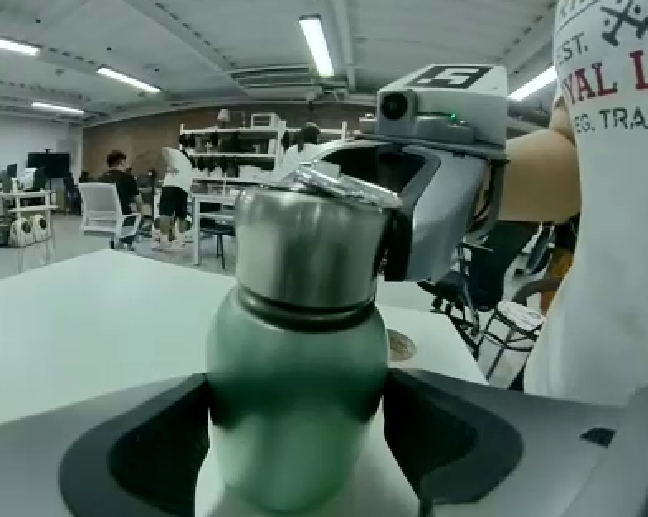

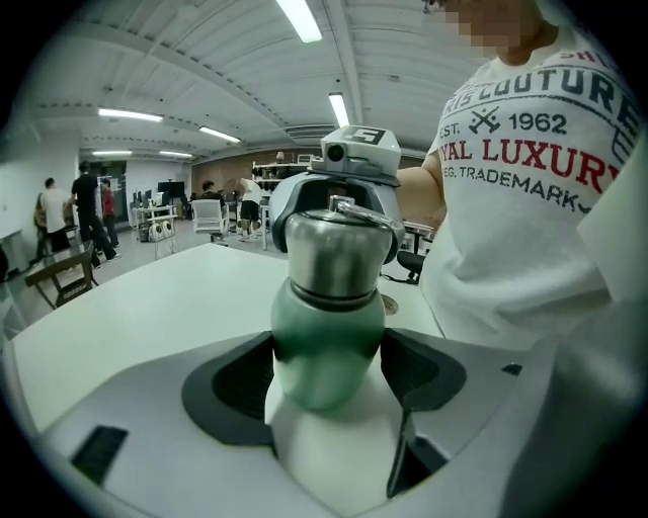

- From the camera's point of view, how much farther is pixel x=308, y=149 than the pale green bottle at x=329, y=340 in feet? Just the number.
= 12.3
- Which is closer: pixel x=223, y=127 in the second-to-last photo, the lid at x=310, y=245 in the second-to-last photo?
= lid at x=310, y=245 in the second-to-last photo
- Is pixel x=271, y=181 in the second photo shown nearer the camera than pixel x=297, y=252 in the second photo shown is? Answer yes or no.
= No
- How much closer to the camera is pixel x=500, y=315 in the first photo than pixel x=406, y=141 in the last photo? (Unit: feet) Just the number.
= 6.1
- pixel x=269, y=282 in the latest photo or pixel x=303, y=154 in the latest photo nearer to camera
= pixel x=269, y=282 in the latest photo
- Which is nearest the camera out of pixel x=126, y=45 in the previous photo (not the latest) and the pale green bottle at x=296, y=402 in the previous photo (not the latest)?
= pale green bottle at x=296, y=402 in the previous photo (not the latest)
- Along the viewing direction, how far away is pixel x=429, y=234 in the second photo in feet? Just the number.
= 11.5
